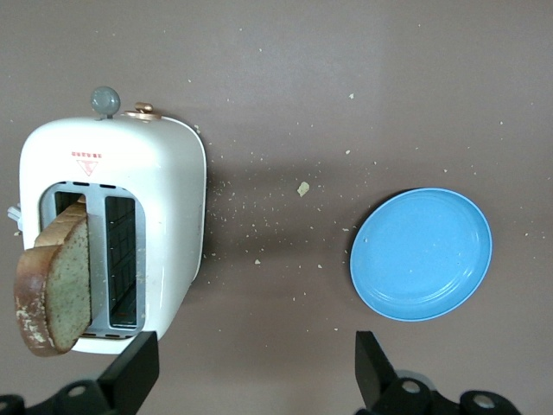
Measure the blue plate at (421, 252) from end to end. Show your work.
Actual size ≈ 19.9 cm
Edge pixels: (355, 287), (486, 221)
Size in pixels = √((486 − 355)² + (287 − 221)²) = 147 px
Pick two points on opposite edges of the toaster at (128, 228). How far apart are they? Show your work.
Actual size ≈ 20.4 cm
Edge pixels: (76, 117), (172, 319)
Size in pixels = √((172 − 76)² + (319 − 117)²) = 224 px
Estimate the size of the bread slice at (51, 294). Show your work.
Actual size ≈ 10.0 cm
Edge pixels: (49, 225), (54, 355)
Size in pixels = √((54 − 49)² + (355 − 225)²) = 130 px
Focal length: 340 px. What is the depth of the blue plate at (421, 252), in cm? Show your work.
Distance from the camera = focal length × actual size ÷ size in pixels = 340 × 19.9 ÷ 147 = 46.0 cm
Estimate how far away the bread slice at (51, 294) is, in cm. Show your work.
Distance from the camera = focal length × actual size ÷ size in pixels = 340 × 10.0 ÷ 130 = 26.2 cm
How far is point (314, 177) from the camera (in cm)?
44.5
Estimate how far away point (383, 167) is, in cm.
44.6
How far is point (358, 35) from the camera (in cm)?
40.1
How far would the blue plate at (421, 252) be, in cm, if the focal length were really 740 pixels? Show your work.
Distance from the camera = focal length × actual size ÷ size in pixels = 740 × 19.9 ÷ 147 = 100.2 cm
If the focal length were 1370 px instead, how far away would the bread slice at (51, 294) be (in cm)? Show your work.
Distance from the camera = focal length × actual size ÷ size in pixels = 1370 × 10.0 ÷ 130 = 105.4 cm
